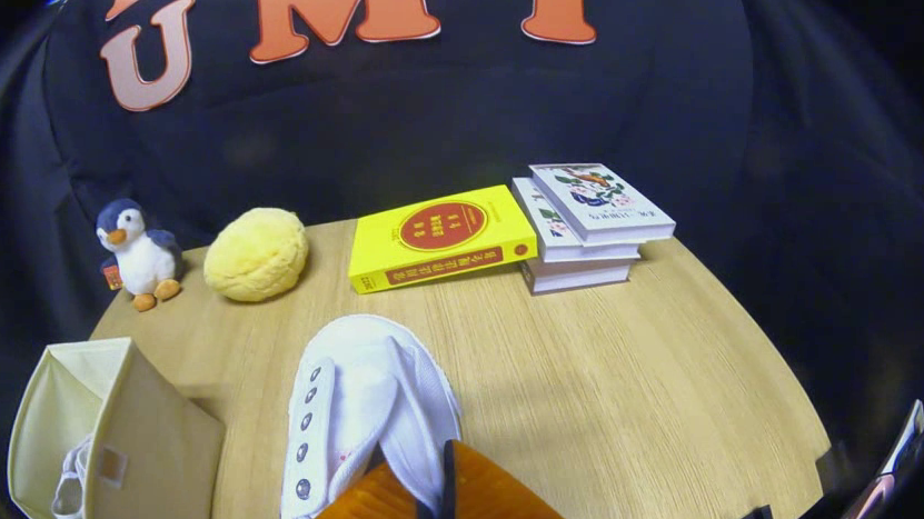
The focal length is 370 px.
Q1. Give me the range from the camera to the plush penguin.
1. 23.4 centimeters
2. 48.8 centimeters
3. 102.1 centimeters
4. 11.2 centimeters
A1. 2

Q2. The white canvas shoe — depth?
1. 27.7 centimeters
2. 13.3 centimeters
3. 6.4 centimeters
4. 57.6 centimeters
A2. 2

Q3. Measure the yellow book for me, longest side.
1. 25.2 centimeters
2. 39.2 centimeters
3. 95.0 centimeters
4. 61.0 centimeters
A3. 1

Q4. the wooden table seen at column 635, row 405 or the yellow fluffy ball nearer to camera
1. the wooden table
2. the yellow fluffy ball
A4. 1

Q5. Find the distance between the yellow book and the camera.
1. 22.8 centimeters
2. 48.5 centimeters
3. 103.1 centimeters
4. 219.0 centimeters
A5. 2

